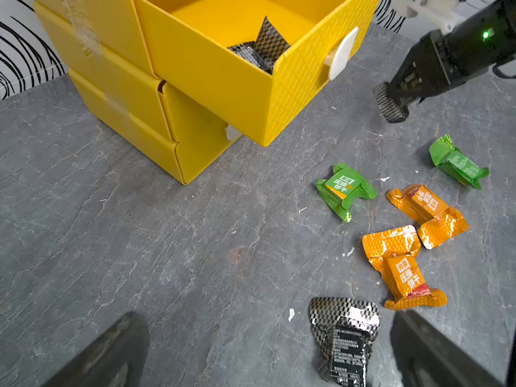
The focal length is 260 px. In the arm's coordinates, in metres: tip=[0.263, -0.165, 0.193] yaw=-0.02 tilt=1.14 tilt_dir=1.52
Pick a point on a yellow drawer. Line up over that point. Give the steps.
Yellow drawer: at (127, 86)
Spot straight below the gripper: (251, 367)
Offset right in the picture ≈ -0.131 m
Offset up in the picture ≈ 0.197 m
Picture right, in the arm's axes = (cos(yaw), sin(yaw)) = (cos(-0.02), sin(-0.02)) = (1.000, -0.020)
Picture up, in the arm's axes = (-sin(yaw), cos(yaw)) = (0.020, 1.000)
Move = offset right × picture right + offset up × picture up = -0.131 × (1.000, -0.020) + 0.197 × (0.020, 1.000) = (-0.127, 0.200) m
Target = tip + move = (0.263, -0.165) + (-0.127, 0.200) = (0.136, 0.035) m
Length of the move = √((-0.127)² + 0.200²) = 0.237 m
Already lined up (within 0.02 m)? 0.237 ≥ 0.02, so no
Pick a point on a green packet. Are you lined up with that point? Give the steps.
Green packet: at (448, 157)
Spot straight below the gripper: (251, 367)
Offset right in the picture ≈ 0.281 m
Offset up in the picture ≈ 0.242 m
Picture right, in the arm's axes = (cos(yaw), sin(yaw)) = (cos(-0.02), sin(-0.02)) = (1.000, -0.020)
Picture up, in the arm's axes = (-sin(yaw), cos(yaw)) = (0.020, 1.000)
Move = offset right × picture right + offset up × picture up = 0.281 × (1.000, -0.020) + 0.242 × (0.020, 1.000) = (0.286, 0.236) m
Target = tip + move = (0.263, -0.165) + (0.286, 0.236) = (0.549, 0.071) m
Length of the move = √(0.286² + 0.236²) = 0.371 m
Lined up (within 0.02 m)? 0.371 ≥ 0.02, so no
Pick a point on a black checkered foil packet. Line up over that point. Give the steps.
Black checkered foil packet: at (345, 321)
Spot straight below the gripper: (251, 367)
Offset right in the picture ≈ 0.090 m
Offset up in the picture ≈ 0.035 m
Picture right, in the arm's axes = (cos(yaw), sin(yaw)) = (cos(-0.02), sin(-0.02)) = (1.000, -0.020)
Picture up, in the arm's axes = (-sin(yaw), cos(yaw)) = (0.020, 1.000)
Move = offset right × picture right + offset up × picture up = 0.090 × (1.000, -0.020) + 0.035 × (0.020, 1.000) = (0.091, 0.033) m
Target = tip + move = (0.263, -0.165) + (0.091, 0.033) = (0.354, -0.132) m
Length of the move = √(0.091² + 0.033²) = 0.097 m
Already lined up (within 0.02 m)? 0.097 ≥ 0.02, so no
